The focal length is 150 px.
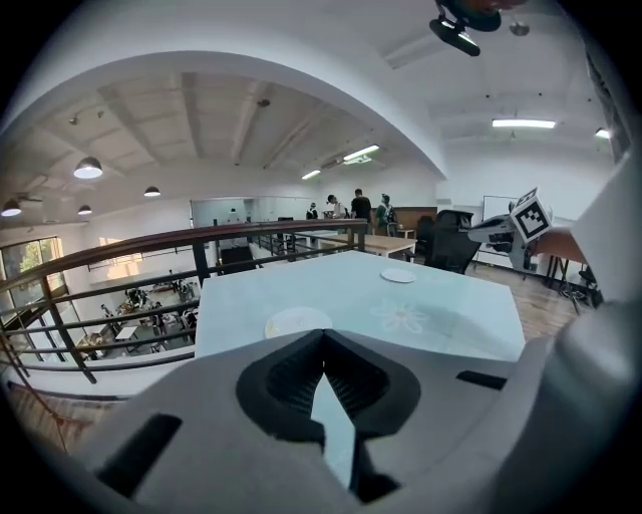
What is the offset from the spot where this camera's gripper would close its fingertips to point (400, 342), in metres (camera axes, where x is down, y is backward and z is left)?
(0.132, -0.165, -0.164)

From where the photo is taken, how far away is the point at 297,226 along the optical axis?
0.97m

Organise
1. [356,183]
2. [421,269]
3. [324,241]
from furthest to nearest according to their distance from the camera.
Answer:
[356,183] > [324,241] > [421,269]

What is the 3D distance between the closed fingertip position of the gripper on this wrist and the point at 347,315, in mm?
300

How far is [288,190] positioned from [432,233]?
574.0cm

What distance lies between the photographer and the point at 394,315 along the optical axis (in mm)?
368

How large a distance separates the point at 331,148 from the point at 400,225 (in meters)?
3.27

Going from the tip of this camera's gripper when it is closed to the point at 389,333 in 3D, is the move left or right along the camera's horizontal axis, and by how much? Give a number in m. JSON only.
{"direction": "right", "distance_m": 0.150}

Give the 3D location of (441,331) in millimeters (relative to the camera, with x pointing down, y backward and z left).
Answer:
(182, -282, -291)

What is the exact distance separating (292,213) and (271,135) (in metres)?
2.96

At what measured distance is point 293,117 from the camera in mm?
2818

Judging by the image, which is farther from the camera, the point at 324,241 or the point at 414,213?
the point at 414,213

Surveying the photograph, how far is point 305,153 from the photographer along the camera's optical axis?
4575 mm

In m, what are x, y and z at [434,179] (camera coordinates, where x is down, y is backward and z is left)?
(-2.107, -3.308, -3.142)

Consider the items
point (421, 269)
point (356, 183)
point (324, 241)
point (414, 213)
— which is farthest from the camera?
point (356, 183)

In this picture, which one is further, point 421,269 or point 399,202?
point 399,202

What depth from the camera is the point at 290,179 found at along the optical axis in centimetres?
567.6

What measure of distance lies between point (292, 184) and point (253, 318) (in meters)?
6.25

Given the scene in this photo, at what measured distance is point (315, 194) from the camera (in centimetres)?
611.3

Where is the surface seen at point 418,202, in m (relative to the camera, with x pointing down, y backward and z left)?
(-1.553, -3.799, -2.850)

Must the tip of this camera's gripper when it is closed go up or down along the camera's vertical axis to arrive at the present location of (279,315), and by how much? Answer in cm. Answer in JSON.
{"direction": "down", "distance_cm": 10.2}

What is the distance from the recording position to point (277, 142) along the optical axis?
12.814 feet

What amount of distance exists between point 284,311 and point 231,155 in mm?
6249

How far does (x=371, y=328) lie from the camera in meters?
0.33

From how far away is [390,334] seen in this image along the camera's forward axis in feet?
0.99

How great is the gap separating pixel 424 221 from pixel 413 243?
276.6 cm

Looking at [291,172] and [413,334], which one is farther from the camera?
[291,172]
